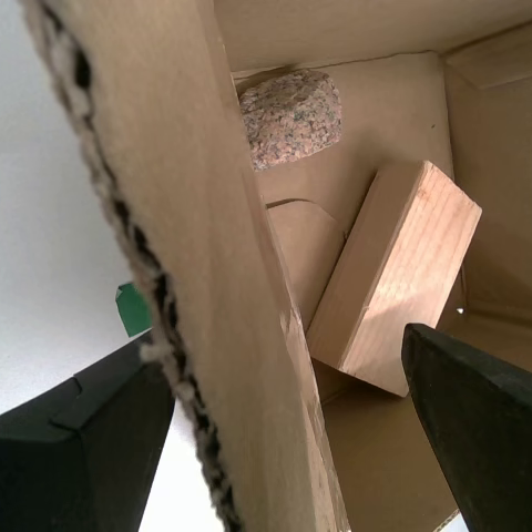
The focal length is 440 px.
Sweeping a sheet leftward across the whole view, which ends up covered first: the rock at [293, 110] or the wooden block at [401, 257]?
the wooden block
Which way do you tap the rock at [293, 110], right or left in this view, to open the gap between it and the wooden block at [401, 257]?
left
